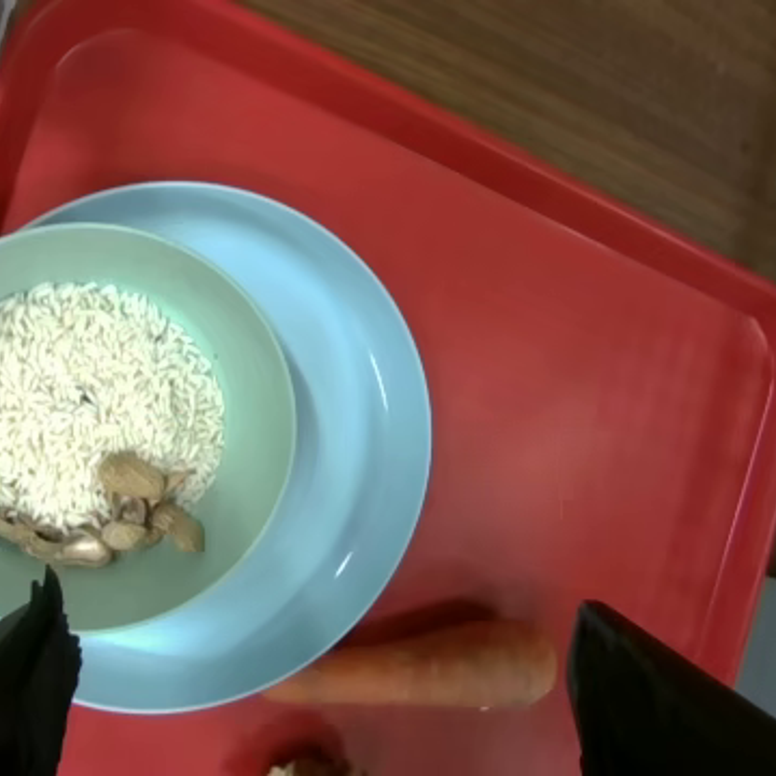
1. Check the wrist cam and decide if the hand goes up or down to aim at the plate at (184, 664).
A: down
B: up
A
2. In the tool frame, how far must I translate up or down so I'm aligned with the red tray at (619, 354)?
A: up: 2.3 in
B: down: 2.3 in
B
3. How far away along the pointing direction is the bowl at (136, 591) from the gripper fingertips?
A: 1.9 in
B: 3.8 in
B
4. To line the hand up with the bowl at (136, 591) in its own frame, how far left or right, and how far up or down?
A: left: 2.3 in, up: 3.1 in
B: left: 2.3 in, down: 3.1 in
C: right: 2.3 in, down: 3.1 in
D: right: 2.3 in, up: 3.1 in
B
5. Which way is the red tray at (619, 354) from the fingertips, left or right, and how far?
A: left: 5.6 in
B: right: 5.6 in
B
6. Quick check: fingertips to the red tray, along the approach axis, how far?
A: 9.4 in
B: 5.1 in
A
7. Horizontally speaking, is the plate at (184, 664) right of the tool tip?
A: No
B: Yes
A
